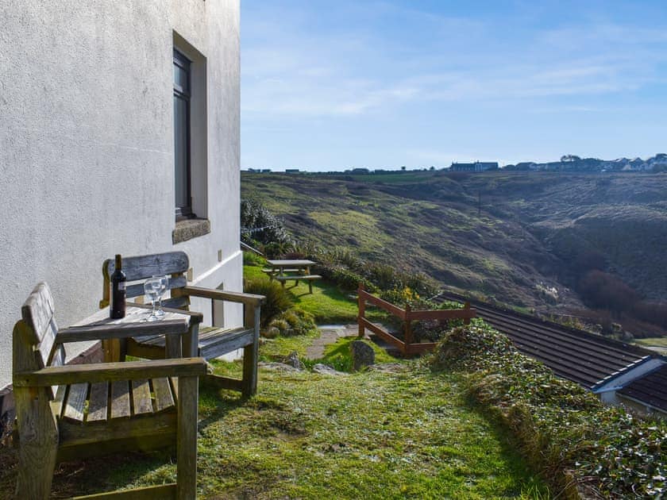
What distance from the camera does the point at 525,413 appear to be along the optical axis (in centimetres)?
405

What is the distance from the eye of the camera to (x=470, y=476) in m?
3.46

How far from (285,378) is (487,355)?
2102 millimetres

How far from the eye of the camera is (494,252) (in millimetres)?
53750

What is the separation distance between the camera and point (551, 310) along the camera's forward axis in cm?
4081

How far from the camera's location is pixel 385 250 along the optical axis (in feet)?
133

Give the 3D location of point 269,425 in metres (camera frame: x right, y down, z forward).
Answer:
(-0.47, 1.28, 4.02)

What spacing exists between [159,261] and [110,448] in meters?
1.80

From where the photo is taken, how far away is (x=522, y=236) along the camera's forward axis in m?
61.9

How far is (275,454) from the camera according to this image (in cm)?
351

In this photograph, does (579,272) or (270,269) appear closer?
(270,269)

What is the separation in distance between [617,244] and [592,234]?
3035mm

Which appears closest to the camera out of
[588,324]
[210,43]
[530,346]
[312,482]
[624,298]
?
[312,482]

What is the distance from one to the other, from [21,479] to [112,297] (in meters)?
1.24

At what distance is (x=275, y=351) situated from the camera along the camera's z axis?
362 inches

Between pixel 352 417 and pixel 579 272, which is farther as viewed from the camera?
pixel 579 272

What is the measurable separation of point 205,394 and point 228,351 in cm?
49

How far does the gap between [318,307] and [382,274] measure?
15.8ft

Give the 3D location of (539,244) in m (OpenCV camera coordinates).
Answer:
(22.90, -0.57, 61.28)

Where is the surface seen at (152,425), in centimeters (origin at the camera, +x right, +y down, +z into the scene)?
(-83, 81, 253)

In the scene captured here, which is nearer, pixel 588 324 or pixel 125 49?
pixel 125 49

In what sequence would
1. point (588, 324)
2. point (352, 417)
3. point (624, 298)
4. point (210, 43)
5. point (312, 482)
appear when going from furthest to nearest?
point (624, 298) > point (588, 324) > point (210, 43) > point (352, 417) > point (312, 482)

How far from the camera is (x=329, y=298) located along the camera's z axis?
50.8 feet
